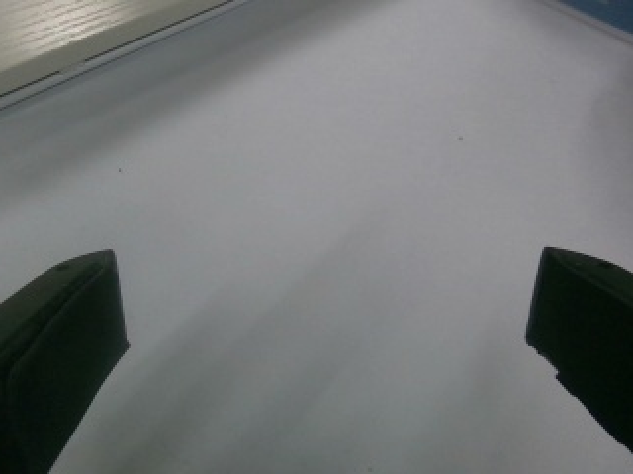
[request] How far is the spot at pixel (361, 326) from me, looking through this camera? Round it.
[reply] 14cm
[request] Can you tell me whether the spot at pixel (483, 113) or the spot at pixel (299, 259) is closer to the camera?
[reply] The spot at pixel (299, 259)
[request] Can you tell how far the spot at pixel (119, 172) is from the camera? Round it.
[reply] 15cm
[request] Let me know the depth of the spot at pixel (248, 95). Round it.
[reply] 18cm
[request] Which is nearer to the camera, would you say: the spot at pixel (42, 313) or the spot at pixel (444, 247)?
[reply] The spot at pixel (42, 313)
